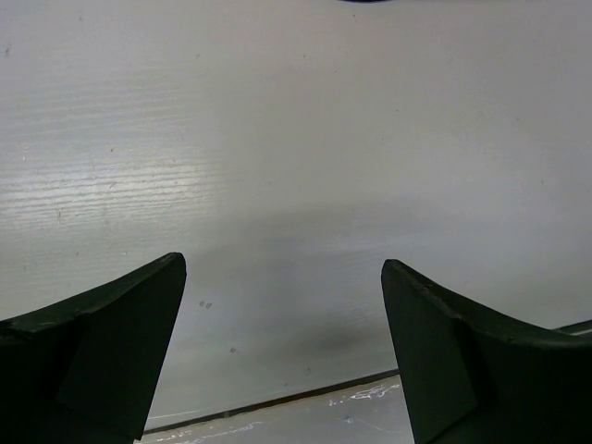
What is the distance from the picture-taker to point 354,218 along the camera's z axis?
0.943 feet

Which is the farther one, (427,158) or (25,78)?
(427,158)

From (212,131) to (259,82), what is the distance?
0.167 feet

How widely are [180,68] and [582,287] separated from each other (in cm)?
39.9

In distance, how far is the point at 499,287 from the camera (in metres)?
0.319

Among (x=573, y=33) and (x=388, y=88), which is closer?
(x=388, y=88)

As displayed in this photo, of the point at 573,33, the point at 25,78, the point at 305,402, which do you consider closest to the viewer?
the point at 25,78

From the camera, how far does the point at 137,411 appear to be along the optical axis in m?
0.108

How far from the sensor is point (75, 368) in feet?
0.256

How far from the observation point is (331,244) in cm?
28.4

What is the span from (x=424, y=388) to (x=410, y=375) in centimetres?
1.2

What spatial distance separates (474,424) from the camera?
0.075 m

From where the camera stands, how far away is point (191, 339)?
263mm

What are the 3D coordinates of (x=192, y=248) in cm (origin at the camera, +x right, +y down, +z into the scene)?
(-7.4, 1.7, 26.2)

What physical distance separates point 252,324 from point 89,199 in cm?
14.4

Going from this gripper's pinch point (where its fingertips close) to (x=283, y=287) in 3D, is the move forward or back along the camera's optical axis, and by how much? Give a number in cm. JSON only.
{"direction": "forward", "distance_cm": 12.7}

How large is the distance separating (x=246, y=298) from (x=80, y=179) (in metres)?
0.141

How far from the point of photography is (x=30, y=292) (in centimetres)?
24.0

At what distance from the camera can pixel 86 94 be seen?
0.244 m

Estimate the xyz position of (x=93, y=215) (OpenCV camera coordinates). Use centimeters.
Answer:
(-13.8, -0.6, 24.7)

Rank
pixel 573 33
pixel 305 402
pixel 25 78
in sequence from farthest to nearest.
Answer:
pixel 573 33 → pixel 305 402 → pixel 25 78

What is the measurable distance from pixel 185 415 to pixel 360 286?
163 millimetres

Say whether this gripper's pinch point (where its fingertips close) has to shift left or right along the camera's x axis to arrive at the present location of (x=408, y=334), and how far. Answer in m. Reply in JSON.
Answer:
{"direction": "right", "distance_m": 0.042}

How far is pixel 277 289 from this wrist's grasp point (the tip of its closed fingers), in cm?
13.1

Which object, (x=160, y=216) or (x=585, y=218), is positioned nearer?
(x=160, y=216)

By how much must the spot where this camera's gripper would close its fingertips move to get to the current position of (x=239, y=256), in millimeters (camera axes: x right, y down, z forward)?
(-36, 6, 119)

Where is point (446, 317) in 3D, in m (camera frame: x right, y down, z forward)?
(0.036, 0.022, 0.087)
